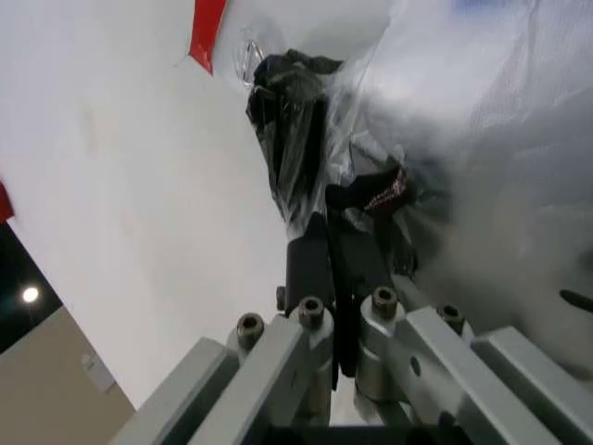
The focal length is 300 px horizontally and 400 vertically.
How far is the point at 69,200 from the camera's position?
0.496m

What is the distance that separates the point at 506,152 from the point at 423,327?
0.200 ft

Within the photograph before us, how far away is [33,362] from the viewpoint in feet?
5.935

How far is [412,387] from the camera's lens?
7.9cm

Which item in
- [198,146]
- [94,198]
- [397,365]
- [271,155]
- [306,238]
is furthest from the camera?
[94,198]

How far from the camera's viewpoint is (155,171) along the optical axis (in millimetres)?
315

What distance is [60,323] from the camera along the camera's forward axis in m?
1.944

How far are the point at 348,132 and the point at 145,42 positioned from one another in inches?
8.43

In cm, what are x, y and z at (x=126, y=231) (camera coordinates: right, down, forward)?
(-22.6, 0.6, 40.7)

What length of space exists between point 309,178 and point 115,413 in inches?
85.27

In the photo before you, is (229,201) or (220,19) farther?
(229,201)

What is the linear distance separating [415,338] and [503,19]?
8.5cm

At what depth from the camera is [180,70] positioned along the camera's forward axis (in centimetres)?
24.2

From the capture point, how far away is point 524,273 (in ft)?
0.359

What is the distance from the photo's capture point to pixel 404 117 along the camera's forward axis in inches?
4.98

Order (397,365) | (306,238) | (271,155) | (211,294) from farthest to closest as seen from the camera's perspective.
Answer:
(211,294), (271,155), (306,238), (397,365)

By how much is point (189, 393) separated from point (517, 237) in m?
0.114

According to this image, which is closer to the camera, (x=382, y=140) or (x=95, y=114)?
(x=382, y=140)

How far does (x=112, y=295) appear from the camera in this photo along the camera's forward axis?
532 mm

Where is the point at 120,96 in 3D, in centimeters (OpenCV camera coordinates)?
(-17.5, -9.8, 30.4)

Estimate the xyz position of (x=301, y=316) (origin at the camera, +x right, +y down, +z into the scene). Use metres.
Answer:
(0.003, 0.020, 0.088)

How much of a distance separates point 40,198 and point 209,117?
558mm

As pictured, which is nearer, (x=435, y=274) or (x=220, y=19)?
(x=435, y=274)
